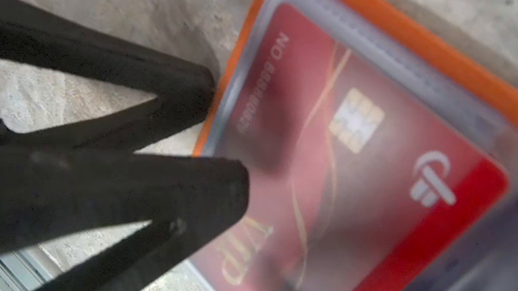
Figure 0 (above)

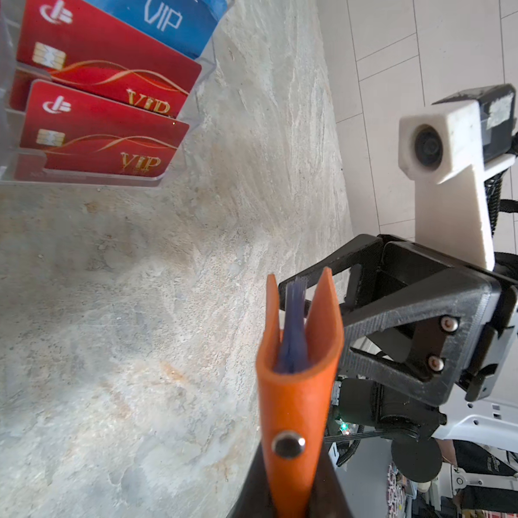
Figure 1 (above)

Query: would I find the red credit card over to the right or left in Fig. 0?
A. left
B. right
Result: B
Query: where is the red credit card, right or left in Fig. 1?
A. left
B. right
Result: A
